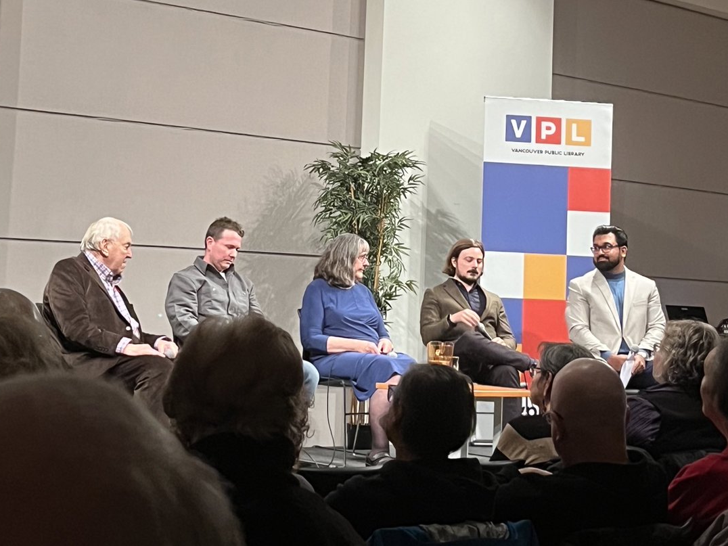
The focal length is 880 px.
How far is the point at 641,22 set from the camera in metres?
7.74

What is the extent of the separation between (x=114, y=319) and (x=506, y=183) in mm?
3113

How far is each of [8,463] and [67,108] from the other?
5.44 m

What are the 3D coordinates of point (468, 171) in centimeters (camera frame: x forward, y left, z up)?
(682, -81, 78)

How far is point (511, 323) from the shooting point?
621 cm

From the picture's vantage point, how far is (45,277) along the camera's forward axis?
210 inches

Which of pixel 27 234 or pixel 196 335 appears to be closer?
pixel 196 335

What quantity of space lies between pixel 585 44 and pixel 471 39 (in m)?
1.19

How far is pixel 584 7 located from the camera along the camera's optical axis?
744cm

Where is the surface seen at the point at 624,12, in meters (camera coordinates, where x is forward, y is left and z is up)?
(7.64, -2.26, 2.25)

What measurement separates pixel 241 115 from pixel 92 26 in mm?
1101

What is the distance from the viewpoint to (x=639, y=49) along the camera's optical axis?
306 inches

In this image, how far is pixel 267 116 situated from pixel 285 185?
0.48 m

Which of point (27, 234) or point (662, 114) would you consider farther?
point (662, 114)

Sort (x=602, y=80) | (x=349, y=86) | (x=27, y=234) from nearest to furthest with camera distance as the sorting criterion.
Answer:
(x=27, y=234)
(x=349, y=86)
(x=602, y=80)

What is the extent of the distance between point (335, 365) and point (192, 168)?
1826mm

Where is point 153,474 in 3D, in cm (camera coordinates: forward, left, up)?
(36, 9, -8)

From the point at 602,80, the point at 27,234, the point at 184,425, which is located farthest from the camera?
the point at 602,80

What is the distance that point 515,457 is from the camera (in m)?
2.57

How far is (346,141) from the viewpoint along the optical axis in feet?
20.9

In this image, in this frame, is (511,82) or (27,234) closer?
(27,234)

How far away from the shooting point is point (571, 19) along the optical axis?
7.39 metres

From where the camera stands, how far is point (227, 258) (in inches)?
196
